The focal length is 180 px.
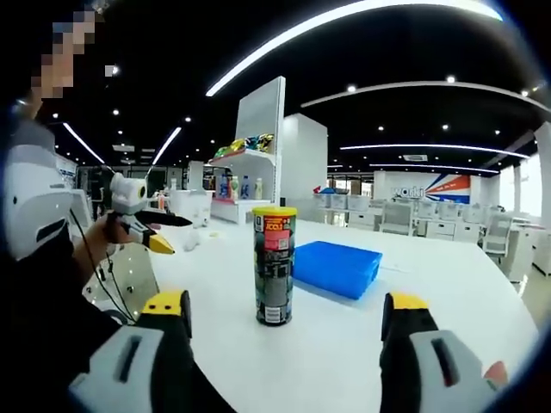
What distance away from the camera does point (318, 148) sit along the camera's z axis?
369.8 centimetres

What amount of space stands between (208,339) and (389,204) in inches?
99.21

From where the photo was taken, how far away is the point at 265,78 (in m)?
2.498

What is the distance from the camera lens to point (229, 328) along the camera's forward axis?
0.254 metres

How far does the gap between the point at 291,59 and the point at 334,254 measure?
272.4cm

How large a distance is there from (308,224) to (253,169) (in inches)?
26.65

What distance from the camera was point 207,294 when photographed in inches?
13.93

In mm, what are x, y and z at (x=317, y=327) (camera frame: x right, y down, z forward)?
(57, 216, 270)

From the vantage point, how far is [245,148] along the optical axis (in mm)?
1244

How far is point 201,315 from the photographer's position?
274 millimetres

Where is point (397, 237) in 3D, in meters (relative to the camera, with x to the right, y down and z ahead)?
(0.661, 0.183, 0.913)

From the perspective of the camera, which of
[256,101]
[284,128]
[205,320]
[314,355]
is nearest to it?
[314,355]

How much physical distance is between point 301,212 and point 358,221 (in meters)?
1.063

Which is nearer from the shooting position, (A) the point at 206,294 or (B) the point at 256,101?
(A) the point at 206,294

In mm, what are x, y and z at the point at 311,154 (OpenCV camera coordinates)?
(523, -1053, 3513)

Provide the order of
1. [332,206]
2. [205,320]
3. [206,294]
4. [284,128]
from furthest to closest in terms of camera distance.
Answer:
[284,128] > [332,206] > [206,294] > [205,320]

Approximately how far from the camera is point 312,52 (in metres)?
1.801

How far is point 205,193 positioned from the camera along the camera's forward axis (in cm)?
119.1

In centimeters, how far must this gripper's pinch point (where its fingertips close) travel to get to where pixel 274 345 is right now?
18.9

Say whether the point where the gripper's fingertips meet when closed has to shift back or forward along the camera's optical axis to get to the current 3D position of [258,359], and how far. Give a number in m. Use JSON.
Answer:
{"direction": "forward", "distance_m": 0.062}

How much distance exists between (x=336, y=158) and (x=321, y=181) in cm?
236.2

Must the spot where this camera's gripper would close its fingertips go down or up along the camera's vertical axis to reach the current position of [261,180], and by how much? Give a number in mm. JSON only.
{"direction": "up", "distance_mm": 274}

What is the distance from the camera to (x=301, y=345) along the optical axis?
8.81 inches

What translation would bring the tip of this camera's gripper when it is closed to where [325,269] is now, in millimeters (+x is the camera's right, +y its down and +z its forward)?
(83, 93, 276)

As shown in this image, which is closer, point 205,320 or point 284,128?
point 205,320

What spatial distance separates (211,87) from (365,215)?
301.2cm

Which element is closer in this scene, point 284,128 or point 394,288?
point 394,288
